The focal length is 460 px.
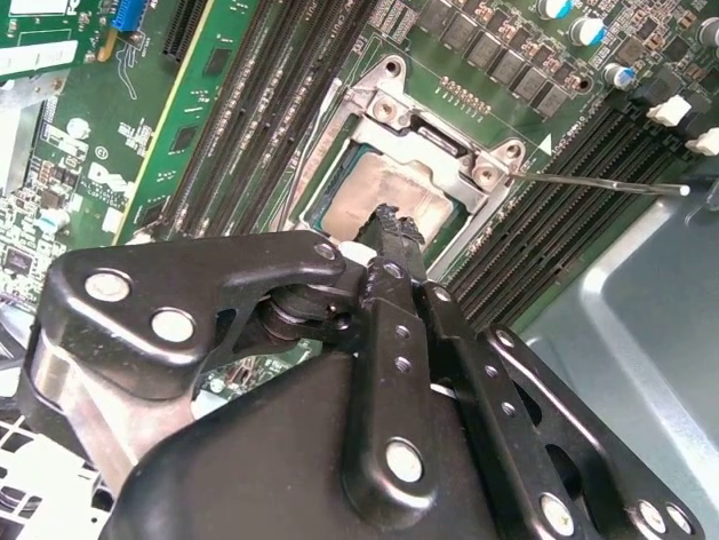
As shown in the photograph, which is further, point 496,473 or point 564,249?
point 564,249

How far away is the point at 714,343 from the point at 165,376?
6.36 inches

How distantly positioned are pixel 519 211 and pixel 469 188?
0.03 meters

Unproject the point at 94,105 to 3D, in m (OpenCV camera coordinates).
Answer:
(-0.101, -0.063, 0.171)

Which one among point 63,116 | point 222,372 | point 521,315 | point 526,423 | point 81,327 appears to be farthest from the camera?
point 222,372

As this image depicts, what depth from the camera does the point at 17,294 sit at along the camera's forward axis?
218 mm

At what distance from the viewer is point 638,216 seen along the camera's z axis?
0.621 ft

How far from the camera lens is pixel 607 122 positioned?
6.48 inches

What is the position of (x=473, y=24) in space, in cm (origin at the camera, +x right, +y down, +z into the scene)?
(3.7, -8.0, 14.6)

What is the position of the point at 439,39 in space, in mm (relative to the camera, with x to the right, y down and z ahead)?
(28, -79, 155)

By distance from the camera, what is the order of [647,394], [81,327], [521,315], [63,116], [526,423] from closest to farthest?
[81,327] → [526,423] → [647,394] → [63,116] → [521,315]

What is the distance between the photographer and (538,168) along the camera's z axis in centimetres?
17.8

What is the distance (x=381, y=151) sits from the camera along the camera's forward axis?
0.559ft

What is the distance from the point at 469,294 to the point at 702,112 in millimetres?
108

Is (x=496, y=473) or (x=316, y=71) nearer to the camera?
(x=496, y=473)

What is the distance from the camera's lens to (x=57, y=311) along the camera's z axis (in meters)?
0.06

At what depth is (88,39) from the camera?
5.43 inches

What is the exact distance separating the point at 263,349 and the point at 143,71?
0.403 feet

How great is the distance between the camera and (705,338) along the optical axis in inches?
5.77

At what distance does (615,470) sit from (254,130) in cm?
15.4

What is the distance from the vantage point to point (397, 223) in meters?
0.16

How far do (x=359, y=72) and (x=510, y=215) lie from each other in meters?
0.08

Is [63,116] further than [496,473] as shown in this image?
Yes
